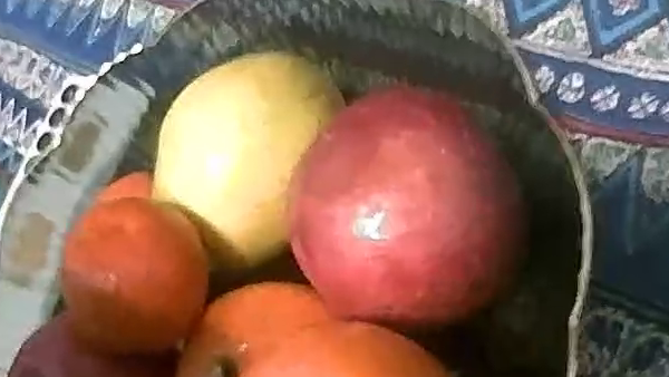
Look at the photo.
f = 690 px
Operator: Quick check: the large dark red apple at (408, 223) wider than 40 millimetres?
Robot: yep
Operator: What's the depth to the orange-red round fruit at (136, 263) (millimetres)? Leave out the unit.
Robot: 188
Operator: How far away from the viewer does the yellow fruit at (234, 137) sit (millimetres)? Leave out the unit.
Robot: 211
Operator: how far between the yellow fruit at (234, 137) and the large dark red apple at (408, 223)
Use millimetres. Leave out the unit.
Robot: 77
